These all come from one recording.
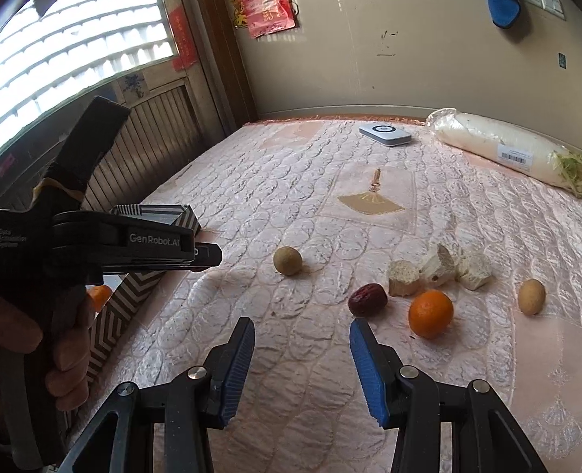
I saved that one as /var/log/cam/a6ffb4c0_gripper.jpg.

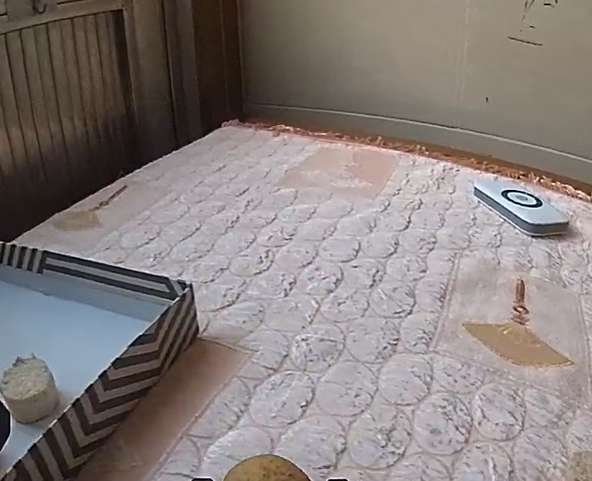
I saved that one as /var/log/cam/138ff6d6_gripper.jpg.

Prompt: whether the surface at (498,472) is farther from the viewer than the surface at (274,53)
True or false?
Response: False

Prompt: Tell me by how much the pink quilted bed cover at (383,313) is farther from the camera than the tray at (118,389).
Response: About 9.8 cm

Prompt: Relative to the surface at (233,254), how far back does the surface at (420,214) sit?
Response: About 6.7 cm

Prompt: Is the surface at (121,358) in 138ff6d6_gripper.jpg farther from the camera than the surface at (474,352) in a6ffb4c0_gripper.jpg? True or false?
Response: True

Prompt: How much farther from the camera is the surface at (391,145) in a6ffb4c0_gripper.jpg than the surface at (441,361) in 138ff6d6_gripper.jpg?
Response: 7.5 cm

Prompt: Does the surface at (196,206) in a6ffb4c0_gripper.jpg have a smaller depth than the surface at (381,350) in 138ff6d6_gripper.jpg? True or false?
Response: False

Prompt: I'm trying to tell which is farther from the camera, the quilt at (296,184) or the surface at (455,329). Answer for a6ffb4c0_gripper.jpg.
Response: The quilt at (296,184)

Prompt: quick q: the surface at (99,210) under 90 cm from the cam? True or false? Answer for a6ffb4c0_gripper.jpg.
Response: True

